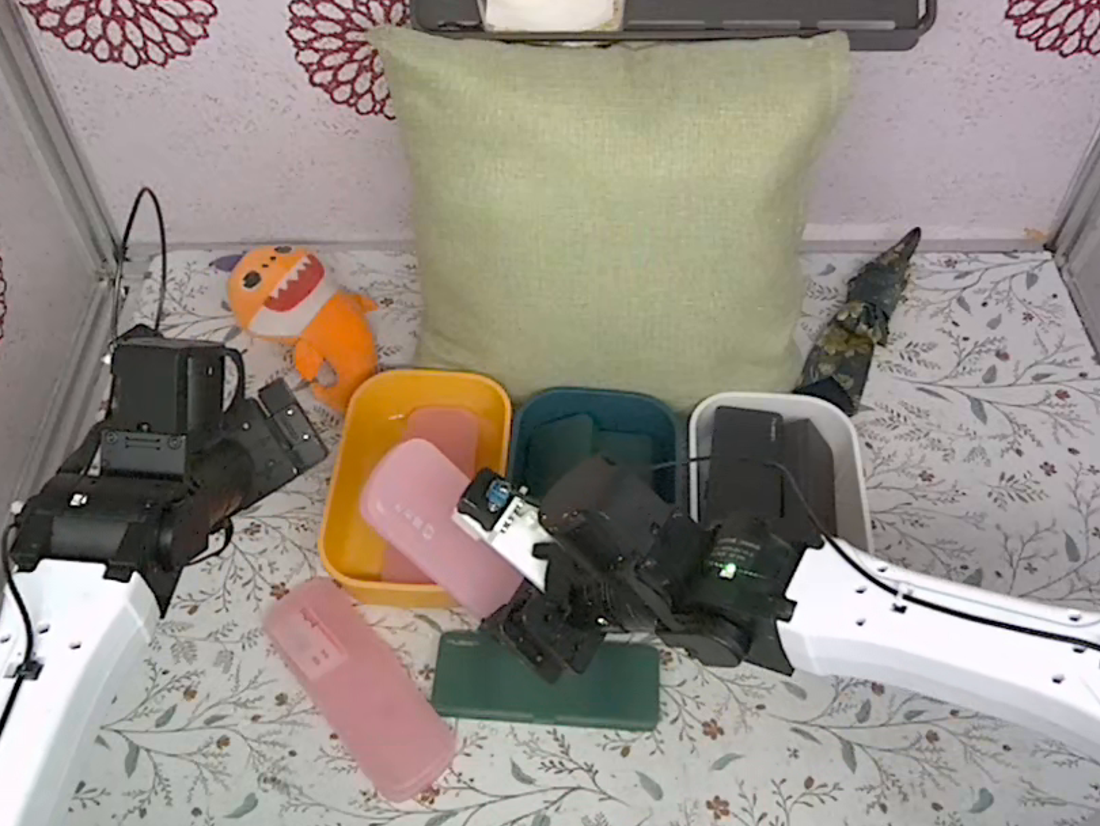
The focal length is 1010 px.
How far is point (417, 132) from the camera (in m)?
0.930
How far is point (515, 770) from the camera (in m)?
0.849
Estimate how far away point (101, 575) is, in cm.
50.0
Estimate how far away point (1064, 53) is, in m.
1.096
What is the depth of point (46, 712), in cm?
45.4
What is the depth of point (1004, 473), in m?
1.040
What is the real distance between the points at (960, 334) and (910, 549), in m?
0.294
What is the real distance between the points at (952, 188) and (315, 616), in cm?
88.8
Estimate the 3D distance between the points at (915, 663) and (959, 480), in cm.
57.1
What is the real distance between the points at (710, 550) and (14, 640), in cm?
36.9
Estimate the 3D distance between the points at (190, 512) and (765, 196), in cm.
56.6
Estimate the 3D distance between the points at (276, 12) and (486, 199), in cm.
32.8
